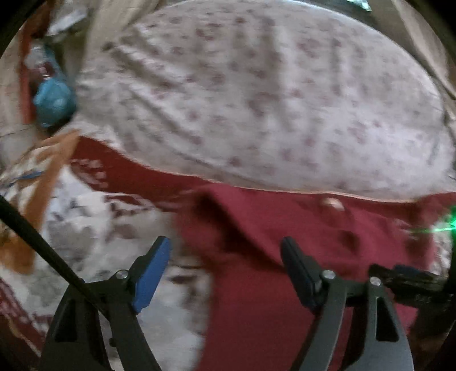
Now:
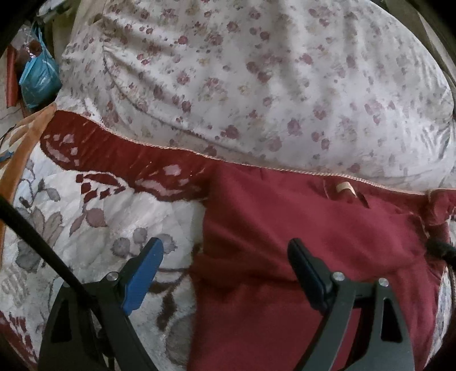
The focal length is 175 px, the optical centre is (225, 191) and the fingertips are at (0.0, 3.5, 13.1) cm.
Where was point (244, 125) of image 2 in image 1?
[245, 155]
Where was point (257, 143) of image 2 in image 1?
[255, 170]
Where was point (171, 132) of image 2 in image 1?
[185, 161]
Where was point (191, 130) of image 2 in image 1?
[201, 160]
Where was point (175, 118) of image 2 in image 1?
[188, 150]
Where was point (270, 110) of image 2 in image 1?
[266, 141]
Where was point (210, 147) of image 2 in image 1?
[218, 175]
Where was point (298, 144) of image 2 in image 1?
[290, 169]
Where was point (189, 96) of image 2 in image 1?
[200, 131]
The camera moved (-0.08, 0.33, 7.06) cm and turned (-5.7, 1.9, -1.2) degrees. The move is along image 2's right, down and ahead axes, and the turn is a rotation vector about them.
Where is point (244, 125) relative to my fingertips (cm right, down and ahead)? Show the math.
In image 1: (245, 155)
Lens distortion: too large to triangulate
Estimated depth: about 28.5 cm
Right of the camera: about 3.2 cm
Down from the camera: about -11.2 cm
Offset = (right, down, depth) - fingertips = (3.2, -11.2, 28.5) - (0.0, 3.5, 13.1) = (3.2, -14.7, 15.4) cm
Between the fingers? no
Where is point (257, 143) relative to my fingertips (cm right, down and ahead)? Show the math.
In image 1: (255, 170)
Lens distortion: too large to triangulate
Estimated depth: about 29.5 cm
Right of the camera: about 5.5 cm
Down from the camera: about -8.2 cm
Offset = (right, down, depth) - fingertips = (5.5, -8.2, 29.5) - (0.0, 3.5, 13.1) = (5.5, -11.7, 16.4) cm
Between the fingers? no
